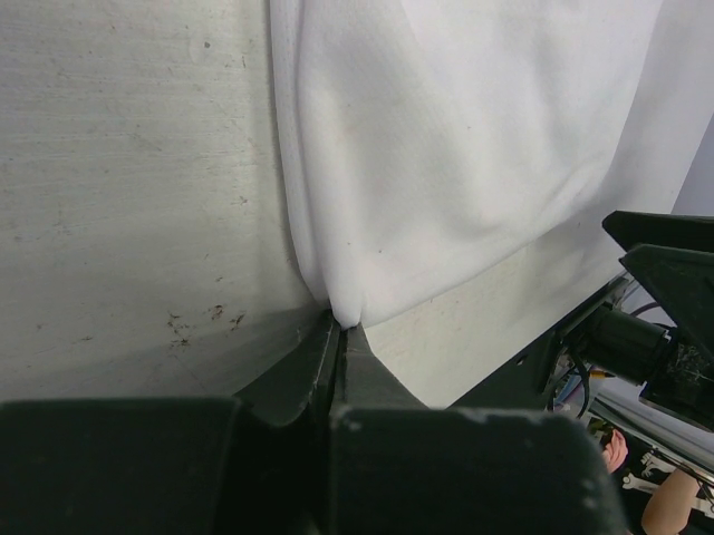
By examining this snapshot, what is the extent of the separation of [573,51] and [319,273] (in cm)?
15.7

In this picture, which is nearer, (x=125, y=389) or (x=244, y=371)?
(x=125, y=389)

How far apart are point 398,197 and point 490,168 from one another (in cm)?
5.5

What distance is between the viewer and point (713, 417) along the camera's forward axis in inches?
14.41

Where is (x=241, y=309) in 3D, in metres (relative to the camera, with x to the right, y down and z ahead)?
(-0.031, 0.010, 0.122)

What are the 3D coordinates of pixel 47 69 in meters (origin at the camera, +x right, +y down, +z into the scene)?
(-0.051, -0.034, 0.072)

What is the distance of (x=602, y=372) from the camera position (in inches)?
18.65

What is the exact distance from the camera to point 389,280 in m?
0.157

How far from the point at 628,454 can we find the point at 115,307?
1.584 metres

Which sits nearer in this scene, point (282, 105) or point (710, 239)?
point (282, 105)

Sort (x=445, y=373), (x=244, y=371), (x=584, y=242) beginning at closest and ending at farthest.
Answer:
(x=244, y=371) → (x=445, y=373) → (x=584, y=242)

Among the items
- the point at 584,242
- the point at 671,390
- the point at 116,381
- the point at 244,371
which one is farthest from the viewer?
the point at 671,390

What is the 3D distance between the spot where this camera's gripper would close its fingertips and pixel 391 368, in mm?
57

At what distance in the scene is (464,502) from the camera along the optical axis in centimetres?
2.9

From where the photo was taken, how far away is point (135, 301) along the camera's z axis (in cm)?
9.9

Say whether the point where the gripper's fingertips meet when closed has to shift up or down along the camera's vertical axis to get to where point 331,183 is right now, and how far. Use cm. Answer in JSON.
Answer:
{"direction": "up", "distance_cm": 4.2}

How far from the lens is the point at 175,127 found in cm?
9.1

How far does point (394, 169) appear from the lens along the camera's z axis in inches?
5.40

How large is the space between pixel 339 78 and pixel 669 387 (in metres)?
0.426

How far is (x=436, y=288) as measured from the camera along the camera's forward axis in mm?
180

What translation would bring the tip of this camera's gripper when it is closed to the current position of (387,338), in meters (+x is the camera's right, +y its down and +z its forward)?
(0.019, 0.010, 0.035)

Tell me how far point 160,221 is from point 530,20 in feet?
0.499

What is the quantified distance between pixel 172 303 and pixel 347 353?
0.044 meters

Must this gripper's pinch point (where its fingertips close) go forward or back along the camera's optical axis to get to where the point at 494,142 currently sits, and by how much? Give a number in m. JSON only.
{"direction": "forward", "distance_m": 0.025}

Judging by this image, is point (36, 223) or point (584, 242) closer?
point (36, 223)

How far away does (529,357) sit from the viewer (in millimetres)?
353

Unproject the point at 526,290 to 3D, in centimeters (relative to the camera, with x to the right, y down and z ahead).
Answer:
(11.1, 1.2, 28.5)
